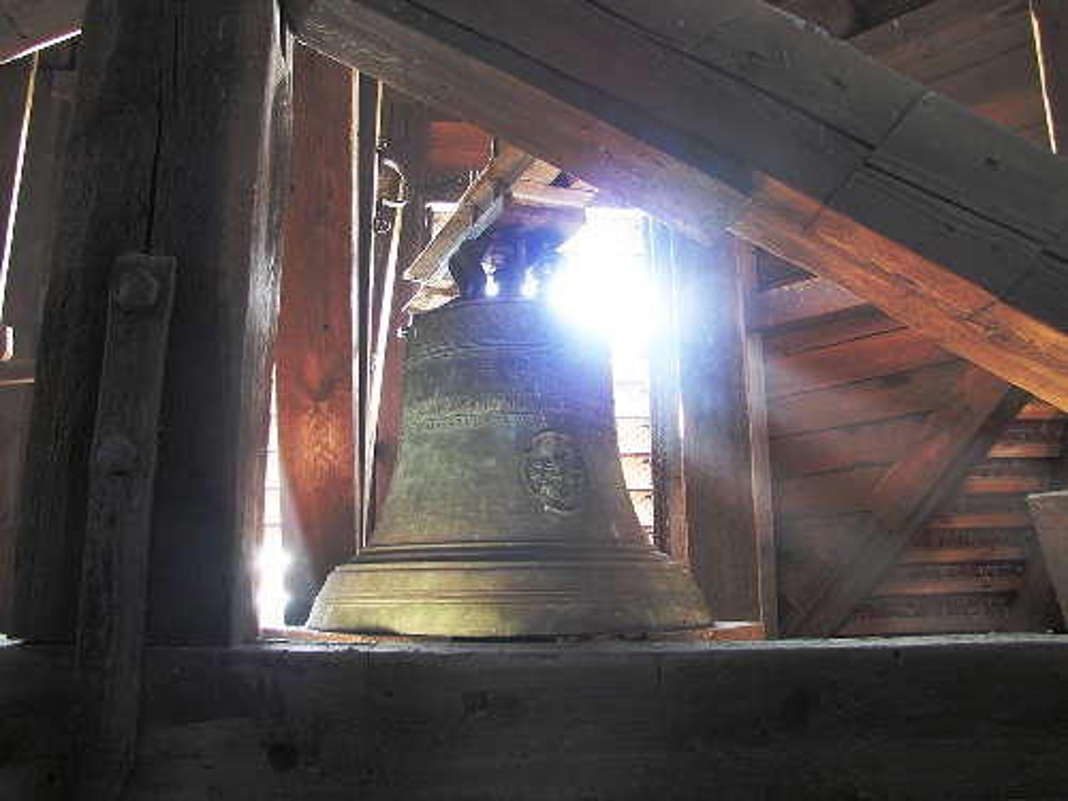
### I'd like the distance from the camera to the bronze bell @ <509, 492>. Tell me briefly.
Close to 3.38 metres.

